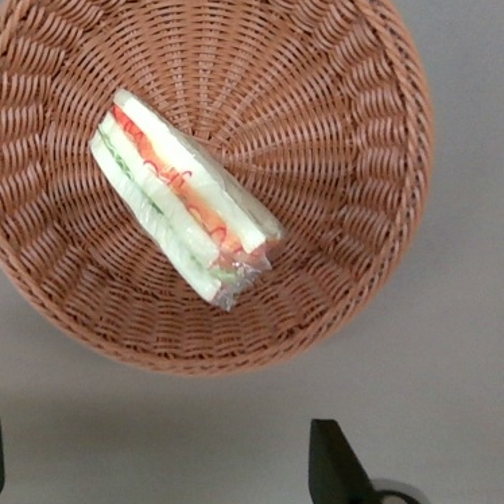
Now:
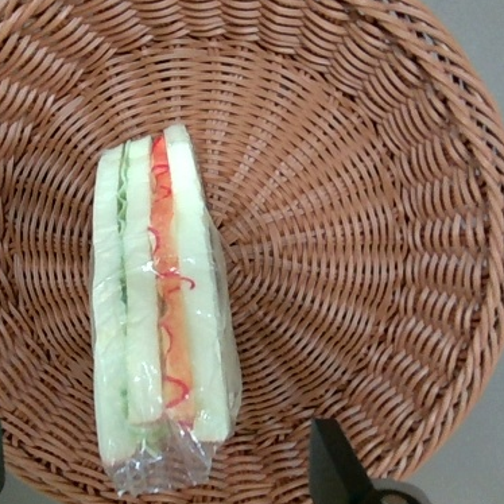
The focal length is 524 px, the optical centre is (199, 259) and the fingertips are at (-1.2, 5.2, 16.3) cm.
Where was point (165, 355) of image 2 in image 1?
[201, 221]
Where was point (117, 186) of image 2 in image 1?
[111, 155]
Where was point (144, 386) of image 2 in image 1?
[198, 241]
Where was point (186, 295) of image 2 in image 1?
[190, 181]
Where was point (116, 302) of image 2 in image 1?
[155, 215]
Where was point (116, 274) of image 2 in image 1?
[144, 201]
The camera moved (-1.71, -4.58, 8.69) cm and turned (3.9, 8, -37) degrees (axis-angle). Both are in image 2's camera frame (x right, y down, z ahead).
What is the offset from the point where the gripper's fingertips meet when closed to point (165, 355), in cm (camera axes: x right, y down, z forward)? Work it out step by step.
Same point in image 1: (201, 221)
Lens distortion: small
Corrected for the turn = (201, 221) rotated by (-3.9, -8, 37) degrees = (144, 240)
Shift in y = 240 - 355 = -115 px
Pixels from centre = 240 - 259 = -19 px
Depth = (focal length * move down - pixels from centre * move ahead) / shift = (524 * (-4.58) - (-19) * 8.69) / (-115) = (-2399.92 - (-165.11)) / (-115) = -2234.81 / (-115) = 19.4 cm
Right of the camera = (x - centre x) * depth / focal length = (165 - 199) * 19.4 / 524 = -1.3 cm
Down from the camera = (y - centre y) * depth / focal length = (355 - 259) * 19.4 / 524 = 3.6 cm
From the fingertips = (right, down, depth) - fingertips = (-1.3, 3.6, 19.4) - (-1.2, 5.2, 16.3) = (-0.1, -1.6, 3.1) cm
Is that point where the fingertips would close? no
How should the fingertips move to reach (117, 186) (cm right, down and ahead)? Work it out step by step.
Same point in image 1: (111, 155)
Lens distortion: small
Corrected for the turn = (111, 155) rotated by (-3.9, -8, 37) degrees = (112, 132)
Shift in y = 132 - 186 = -54 px
Pixels from centre = 132 - 259 = -127 px
Depth = (focal length * move down - pixels from centre * move ahead) / shift = (524 * (-4.58) - (-127) * 8.69) / (-54) = (-2399.92 - (-1103.63)) / (-54) = -1296.29 / (-54) = 24.0 cm
Right of the camera = (x - centre x) * depth / focal length = (117 - 199) * 24.0 / 524 = -3.8 cm
Down from the camera = (y - centre y) * depth / focal length = (186 - 259) * 24.0 / 524 = -3.3 cm
From the fingertips = (right, down, depth) - fingertips = (-3.8, -3.3, 24.0) - (-1.2, 5.2, 16.3) = (-2.6, -8.5, 7.7) cm
Is that point where the fingertips would close? no
